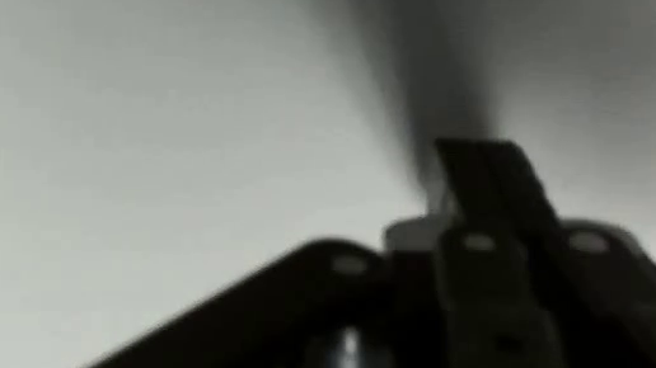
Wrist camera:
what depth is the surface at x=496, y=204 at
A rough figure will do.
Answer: In this image, the depth of the surface at x=496, y=204 is roughly 14 centimeters.
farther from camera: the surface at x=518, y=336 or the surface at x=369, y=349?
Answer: Of the surface at x=518, y=336 and the surface at x=369, y=349, the one with the larger depth is the surface at x=369, y=349.
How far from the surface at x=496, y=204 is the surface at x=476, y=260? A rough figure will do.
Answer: The direct distance between the surface at x=476, y=260 and the surface at x=496, y=204 works out to 2 centimeters.
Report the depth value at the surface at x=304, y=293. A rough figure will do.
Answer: The camera sees the surface at x=304, y=293 at a depth of 11 centimeters.
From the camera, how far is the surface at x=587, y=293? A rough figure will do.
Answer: From the lens, the surface at x=587, y=293 is about 12 centimeters away.
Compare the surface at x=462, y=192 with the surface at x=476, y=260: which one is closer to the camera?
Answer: Depth-wise, of the surface at x=462, y=192 and the surface at x=476, y=260, the nearer is the surface at x=476, y=260.
